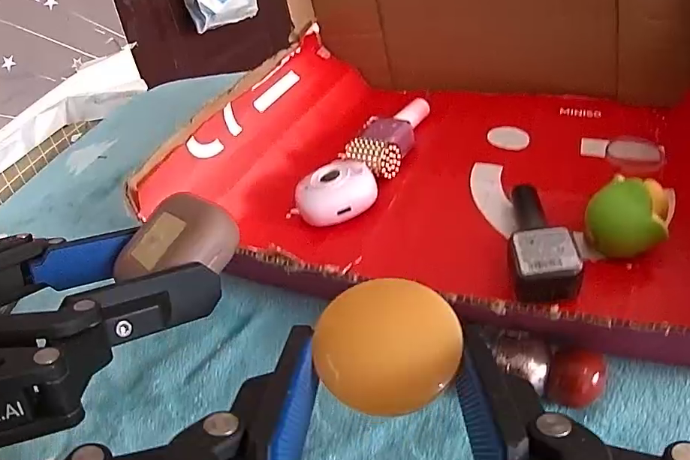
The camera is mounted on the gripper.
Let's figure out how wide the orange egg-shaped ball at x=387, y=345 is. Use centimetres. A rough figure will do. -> ~4 cm
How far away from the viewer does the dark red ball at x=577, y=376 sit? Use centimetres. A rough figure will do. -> ~16 cm
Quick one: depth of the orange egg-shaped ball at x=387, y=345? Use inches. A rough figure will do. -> ~4 in
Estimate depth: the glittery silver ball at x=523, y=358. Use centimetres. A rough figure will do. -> ~17 cm
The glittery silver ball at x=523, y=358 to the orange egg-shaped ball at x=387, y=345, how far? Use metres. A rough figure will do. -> ~0.09 m
